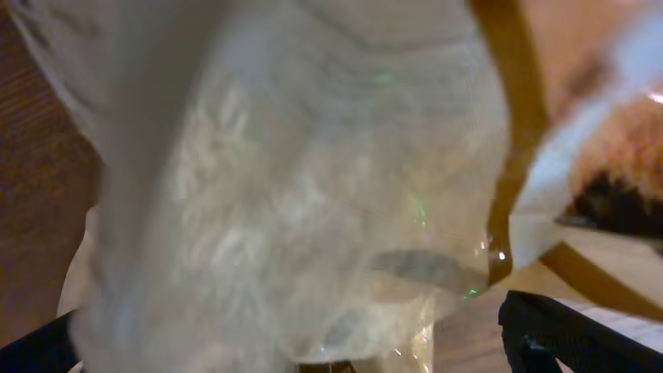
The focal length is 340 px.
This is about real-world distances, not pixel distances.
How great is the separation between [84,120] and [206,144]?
3.4 cm

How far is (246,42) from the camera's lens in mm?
86

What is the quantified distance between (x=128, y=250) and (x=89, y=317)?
0.041m

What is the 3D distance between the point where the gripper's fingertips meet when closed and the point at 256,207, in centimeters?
3.5

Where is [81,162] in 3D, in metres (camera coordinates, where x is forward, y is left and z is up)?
(0.095, 0.072, 0.007)

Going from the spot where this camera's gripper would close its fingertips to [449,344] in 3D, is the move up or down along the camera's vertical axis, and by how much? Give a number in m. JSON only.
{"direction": "down", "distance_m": 0.021}

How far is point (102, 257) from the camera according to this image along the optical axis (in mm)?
104

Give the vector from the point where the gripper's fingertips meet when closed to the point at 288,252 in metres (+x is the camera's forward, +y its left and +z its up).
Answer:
(0.007, 0.012, 0.014)

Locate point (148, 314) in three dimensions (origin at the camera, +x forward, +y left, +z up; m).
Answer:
(0.085, 0.047, -0.032)

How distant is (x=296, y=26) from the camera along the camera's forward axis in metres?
0.086

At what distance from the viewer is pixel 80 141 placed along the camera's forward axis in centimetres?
9.4

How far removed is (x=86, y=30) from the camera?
0.278 feet

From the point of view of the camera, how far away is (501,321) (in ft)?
0.326

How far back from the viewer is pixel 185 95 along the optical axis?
0.295ft

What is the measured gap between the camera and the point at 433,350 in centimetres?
11.7

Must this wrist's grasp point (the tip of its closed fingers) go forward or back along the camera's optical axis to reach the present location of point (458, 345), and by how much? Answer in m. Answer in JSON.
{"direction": "forward", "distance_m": 0.021}

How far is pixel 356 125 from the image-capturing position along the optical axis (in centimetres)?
9.5

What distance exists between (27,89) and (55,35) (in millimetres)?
17

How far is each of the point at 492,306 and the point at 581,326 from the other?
0.132ft

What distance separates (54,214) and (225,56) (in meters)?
0.072

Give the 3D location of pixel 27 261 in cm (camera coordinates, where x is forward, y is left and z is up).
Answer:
(10.6, 9.7, -2.4)

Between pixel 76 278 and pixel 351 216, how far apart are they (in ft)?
0.297
